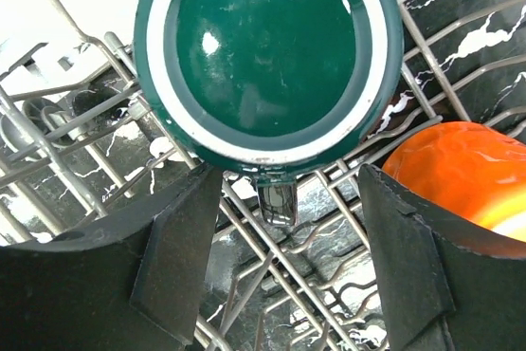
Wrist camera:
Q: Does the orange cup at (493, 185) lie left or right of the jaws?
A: right
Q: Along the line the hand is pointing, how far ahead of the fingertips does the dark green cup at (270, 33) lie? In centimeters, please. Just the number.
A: 1.1
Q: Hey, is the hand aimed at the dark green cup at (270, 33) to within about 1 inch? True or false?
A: false
